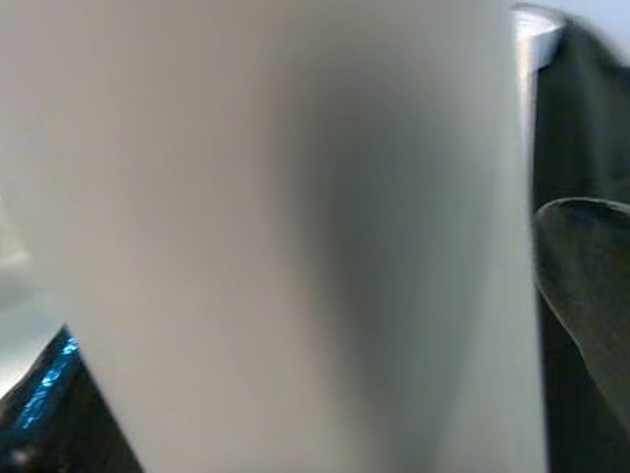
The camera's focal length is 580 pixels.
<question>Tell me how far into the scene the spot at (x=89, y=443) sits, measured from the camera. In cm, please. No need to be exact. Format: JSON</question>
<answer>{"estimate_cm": 6}</answer>
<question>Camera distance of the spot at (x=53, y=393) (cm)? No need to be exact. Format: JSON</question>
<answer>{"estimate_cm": 6}</answer>
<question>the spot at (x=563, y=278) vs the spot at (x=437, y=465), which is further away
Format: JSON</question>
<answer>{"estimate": "spot at (x=563, y=278)"}</answer>
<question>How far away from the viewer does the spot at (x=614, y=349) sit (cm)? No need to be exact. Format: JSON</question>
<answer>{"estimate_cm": 8}</answer>
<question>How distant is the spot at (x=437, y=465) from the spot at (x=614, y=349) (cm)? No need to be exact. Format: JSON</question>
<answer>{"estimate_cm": 3}</answer>
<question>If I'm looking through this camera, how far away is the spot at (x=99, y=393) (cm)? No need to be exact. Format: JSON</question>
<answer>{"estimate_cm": 6}</answer>
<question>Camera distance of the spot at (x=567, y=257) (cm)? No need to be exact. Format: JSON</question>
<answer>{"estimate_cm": 8}</answer>
